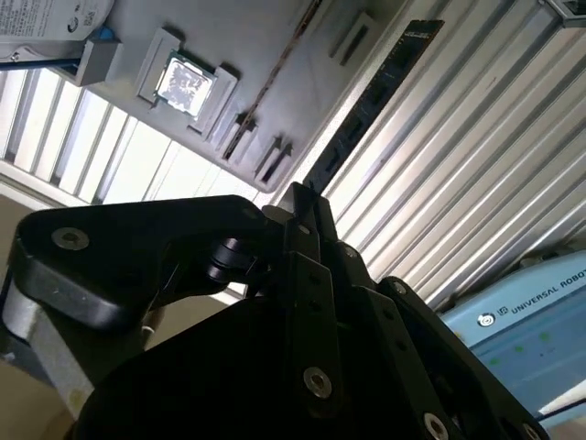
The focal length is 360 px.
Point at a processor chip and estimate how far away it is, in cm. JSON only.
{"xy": [186, 84], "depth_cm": 26.8}
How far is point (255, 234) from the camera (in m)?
0.10
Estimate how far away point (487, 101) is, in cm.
29.1
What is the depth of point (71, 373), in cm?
6.2
